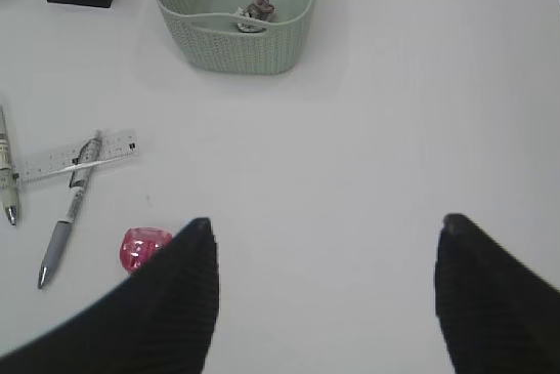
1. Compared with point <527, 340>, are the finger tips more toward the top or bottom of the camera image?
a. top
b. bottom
a. top
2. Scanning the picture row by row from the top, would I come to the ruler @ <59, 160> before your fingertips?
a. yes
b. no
a. yes
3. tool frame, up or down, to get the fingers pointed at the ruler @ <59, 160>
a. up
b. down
b. down
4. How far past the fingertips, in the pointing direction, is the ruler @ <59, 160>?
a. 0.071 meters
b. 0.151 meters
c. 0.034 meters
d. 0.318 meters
d. 0.318 meters
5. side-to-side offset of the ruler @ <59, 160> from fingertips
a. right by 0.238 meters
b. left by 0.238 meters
b. left by 0.238 meters
